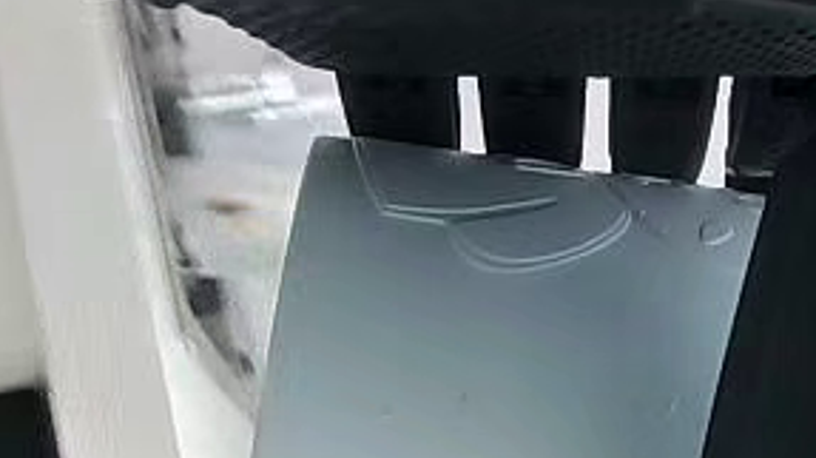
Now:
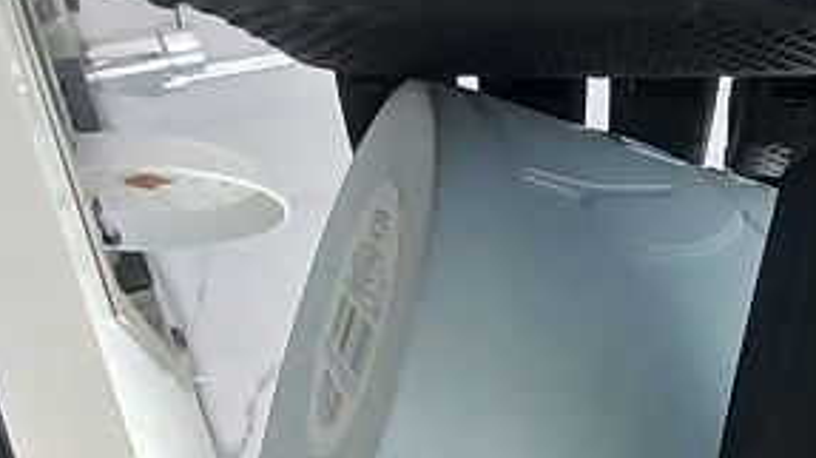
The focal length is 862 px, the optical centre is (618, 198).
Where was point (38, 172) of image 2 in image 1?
[123, 195]
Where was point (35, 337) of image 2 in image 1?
[101, 355]
